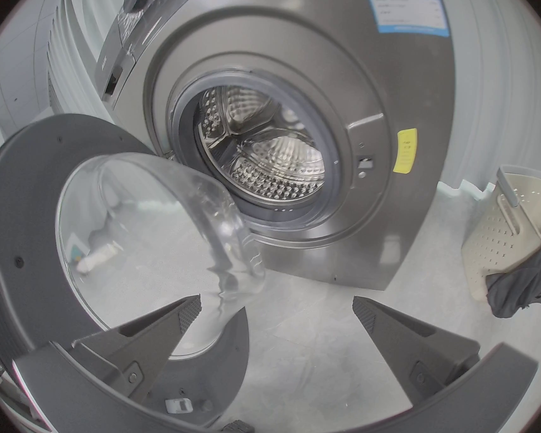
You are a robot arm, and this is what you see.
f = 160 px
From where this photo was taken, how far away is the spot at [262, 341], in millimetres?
472 mm
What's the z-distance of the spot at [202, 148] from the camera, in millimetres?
361 mm
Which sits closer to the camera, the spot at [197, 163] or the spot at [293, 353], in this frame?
the spot at [197, 163]
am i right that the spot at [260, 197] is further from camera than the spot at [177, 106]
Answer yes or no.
yes
